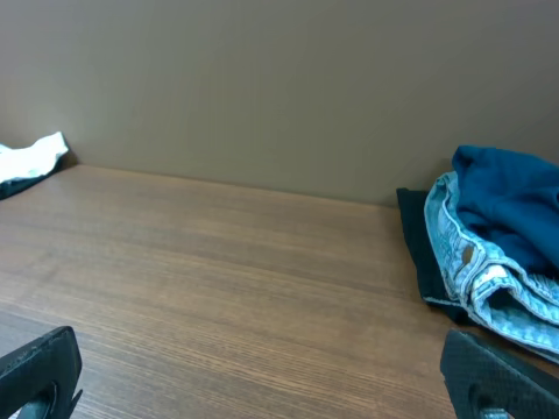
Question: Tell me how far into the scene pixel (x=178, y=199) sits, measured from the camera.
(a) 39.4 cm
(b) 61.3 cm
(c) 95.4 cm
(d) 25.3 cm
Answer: b

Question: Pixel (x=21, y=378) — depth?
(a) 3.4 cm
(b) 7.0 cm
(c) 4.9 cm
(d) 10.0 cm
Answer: b

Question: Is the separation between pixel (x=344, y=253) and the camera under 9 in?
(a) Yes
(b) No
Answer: b

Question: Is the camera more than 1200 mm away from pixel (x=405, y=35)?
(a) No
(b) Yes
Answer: a

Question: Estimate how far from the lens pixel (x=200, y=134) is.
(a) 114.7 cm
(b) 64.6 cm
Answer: b

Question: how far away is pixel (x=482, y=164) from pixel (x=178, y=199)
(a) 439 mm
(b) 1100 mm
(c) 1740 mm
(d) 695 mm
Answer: a

